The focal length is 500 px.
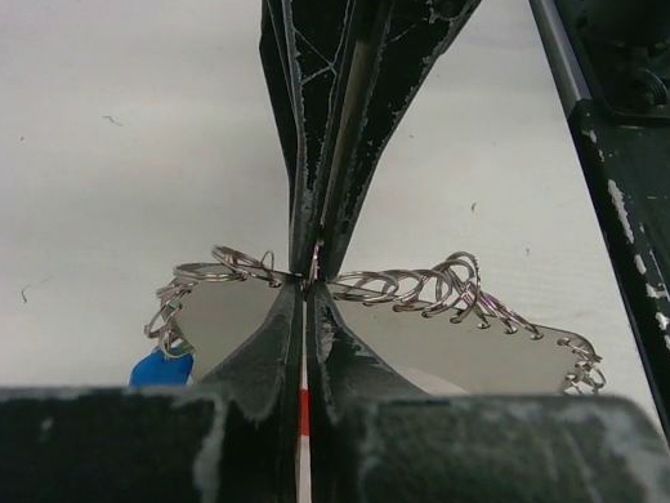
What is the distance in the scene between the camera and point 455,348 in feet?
0.735

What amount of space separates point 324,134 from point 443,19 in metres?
0.035

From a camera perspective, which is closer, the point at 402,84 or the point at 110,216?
the point at 402,84

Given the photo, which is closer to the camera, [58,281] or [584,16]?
[58,281]

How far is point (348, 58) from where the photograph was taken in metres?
0.108

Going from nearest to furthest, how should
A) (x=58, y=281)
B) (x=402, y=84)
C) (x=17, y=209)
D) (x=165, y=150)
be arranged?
(x=402, y=84) → (x=58, y=281) → (x=17, y=209) → (x=165, y=150)

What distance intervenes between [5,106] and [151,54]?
108 mm

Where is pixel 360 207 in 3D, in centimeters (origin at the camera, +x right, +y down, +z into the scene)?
(0.6, -1.2, 13.0)

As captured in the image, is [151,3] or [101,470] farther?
[151,3]

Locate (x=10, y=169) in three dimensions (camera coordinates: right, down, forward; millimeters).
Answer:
(-200, -50, 297)

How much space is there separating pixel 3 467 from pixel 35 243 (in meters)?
0.278

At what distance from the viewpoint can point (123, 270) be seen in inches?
10.20

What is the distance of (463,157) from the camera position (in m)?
0.317

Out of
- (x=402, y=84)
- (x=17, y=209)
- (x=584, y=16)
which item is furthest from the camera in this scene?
(x=584, y=16)

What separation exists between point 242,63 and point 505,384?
281 millimetres

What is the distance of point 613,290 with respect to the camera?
26.5 centimetres

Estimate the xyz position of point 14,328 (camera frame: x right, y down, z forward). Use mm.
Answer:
(-155, 37, 237)

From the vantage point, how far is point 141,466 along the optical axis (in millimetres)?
30

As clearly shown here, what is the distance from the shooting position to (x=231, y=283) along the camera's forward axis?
0.510 ft

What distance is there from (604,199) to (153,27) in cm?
35.4

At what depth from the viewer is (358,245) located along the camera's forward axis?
0.901 ft

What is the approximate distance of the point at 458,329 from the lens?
0.220m

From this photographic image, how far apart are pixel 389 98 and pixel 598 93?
0.299 metres
